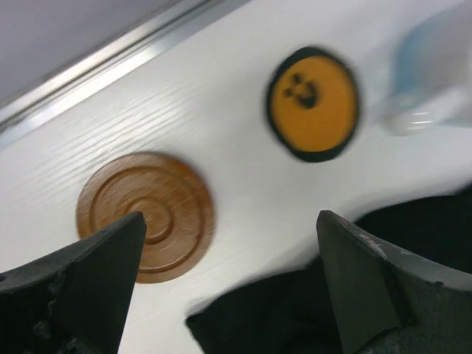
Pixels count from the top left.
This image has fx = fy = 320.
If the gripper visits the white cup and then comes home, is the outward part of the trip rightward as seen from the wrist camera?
yes
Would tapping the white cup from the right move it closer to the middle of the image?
yes
